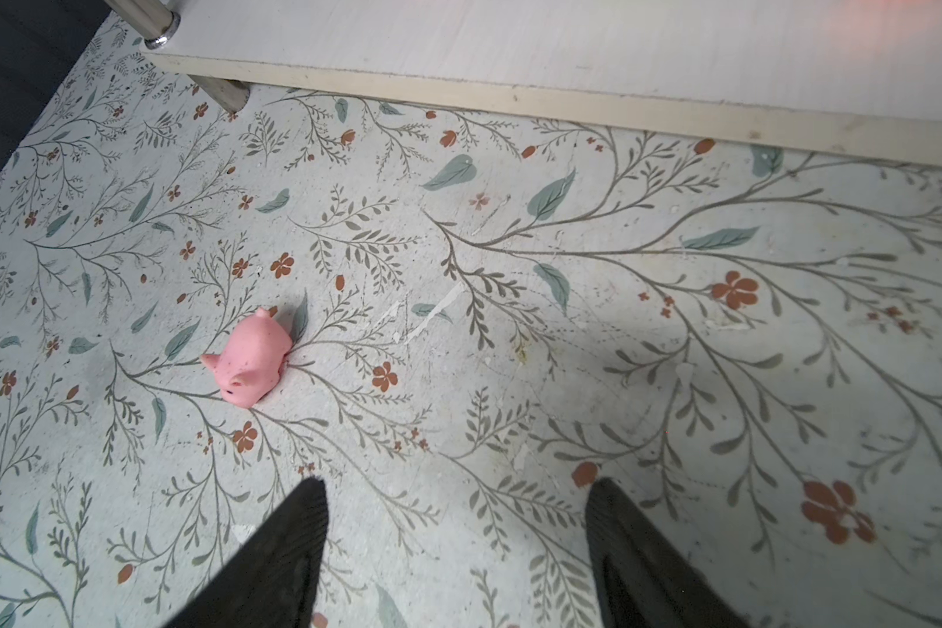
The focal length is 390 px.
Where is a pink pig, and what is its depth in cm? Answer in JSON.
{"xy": [246, 367], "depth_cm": 20.3}
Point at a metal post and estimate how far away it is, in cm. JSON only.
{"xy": [148, 23], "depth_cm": 26.1}
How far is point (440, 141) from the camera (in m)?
0.242
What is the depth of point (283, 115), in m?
0.304
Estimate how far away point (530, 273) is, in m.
0.194
